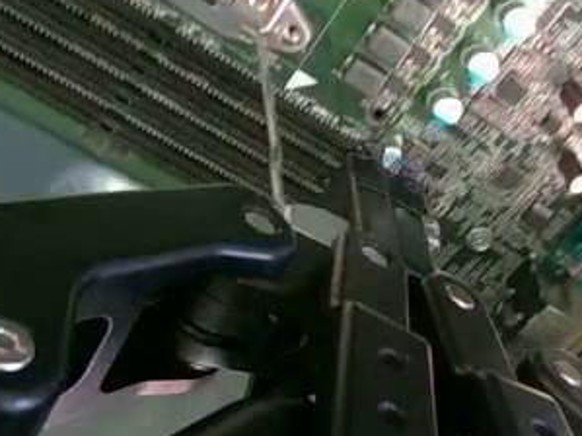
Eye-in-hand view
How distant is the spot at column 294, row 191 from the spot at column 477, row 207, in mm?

That's roughly 55 millimeters.

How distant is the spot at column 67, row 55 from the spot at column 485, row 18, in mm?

That's roughly 111 millimeters.

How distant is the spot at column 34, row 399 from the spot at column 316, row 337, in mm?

That's roughly 41 millimeters.

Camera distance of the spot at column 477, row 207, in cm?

It's about 22.9 centimeters away.

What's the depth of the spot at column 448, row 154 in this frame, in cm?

Maybe 22.1 centimeters.

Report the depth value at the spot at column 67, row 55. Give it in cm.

Close to 21.0 centimeters.

